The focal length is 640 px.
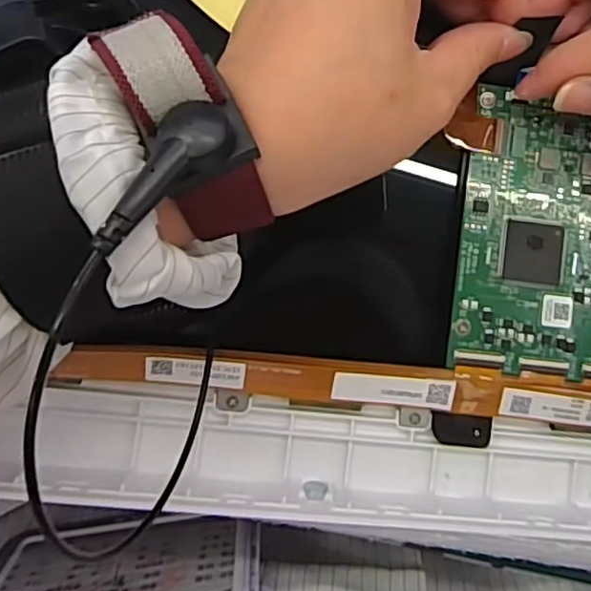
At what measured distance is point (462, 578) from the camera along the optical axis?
0.29m

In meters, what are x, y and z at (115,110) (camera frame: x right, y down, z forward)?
(-0.041, -0.044, 0.145)

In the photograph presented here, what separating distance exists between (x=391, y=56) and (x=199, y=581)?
19.3cm

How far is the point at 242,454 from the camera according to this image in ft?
0.75

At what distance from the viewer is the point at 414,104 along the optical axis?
0.15 m

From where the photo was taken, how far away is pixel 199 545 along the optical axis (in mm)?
274

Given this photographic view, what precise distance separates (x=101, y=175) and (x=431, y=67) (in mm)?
88

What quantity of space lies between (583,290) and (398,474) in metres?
0.09

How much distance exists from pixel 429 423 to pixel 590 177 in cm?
9.9

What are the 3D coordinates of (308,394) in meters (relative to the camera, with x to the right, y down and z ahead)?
(0.006, 0.029, 0.219)

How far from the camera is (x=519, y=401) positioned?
22.1 cm

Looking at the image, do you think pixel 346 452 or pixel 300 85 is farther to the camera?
pixel 346 452

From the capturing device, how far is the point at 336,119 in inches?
5.85

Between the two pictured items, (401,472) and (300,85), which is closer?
(300,85)

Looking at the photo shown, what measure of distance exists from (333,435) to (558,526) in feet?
0.25

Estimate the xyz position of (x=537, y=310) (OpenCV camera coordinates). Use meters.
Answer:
(0.082, 0.003, 0.214)

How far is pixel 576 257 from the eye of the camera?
8.31 inches

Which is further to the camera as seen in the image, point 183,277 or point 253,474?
point 253,474

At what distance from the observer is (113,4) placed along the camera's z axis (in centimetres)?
16.8

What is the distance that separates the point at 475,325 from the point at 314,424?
0.205 ft

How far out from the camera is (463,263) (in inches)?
8.30
